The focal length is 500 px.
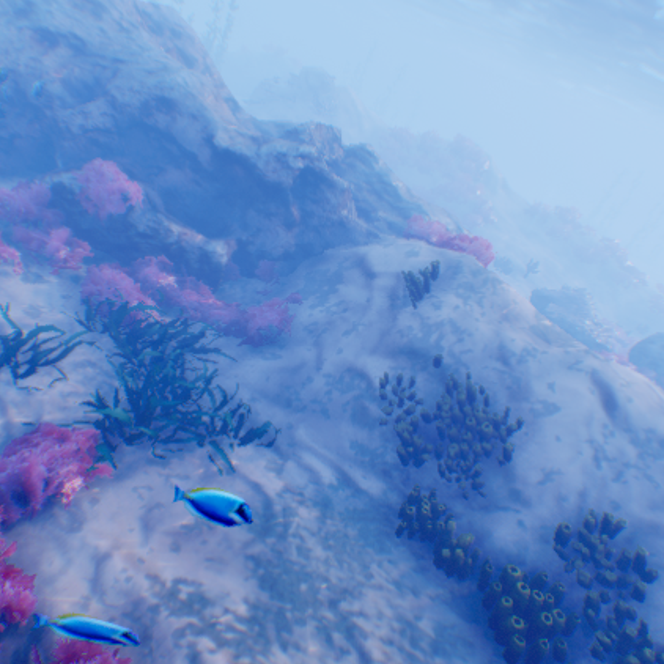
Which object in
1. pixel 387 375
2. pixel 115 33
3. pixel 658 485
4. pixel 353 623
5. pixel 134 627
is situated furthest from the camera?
pixel 115 33

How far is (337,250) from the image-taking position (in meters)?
13.4

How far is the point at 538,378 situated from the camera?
978 centimetres

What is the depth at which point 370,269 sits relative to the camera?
12.1m

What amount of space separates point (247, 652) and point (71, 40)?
48.7 ft

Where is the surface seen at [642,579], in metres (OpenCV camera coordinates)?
(4.35, 3.44, 7.20)

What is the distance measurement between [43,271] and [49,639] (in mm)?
7290

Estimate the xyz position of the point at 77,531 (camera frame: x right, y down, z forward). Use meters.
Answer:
(-3.16, 2.45, 6.47)

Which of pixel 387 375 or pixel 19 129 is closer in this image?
pixel 387 375

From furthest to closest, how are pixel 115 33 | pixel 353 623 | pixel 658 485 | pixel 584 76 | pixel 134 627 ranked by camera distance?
pixel 584 76, pixel 115 33, pixel 658 485, pixel 353 623, pixel 134 627

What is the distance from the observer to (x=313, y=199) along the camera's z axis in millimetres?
13242

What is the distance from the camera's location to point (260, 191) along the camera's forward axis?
12712mm

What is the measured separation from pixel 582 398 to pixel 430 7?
4767 centimetres

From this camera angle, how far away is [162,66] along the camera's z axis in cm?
1317

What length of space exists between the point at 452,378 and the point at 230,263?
6.64 m

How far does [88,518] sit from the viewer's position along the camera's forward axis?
6.70 metres

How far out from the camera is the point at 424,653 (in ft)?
20.4

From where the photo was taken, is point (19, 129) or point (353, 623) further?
point (19, 129)

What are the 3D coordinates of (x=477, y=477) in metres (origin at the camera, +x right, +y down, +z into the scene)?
(2.49, 2.45, 8.72)

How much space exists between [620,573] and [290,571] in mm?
4628

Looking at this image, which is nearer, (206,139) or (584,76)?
(206,139)

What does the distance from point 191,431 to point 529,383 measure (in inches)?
248

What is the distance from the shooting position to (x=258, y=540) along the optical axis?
7176mm
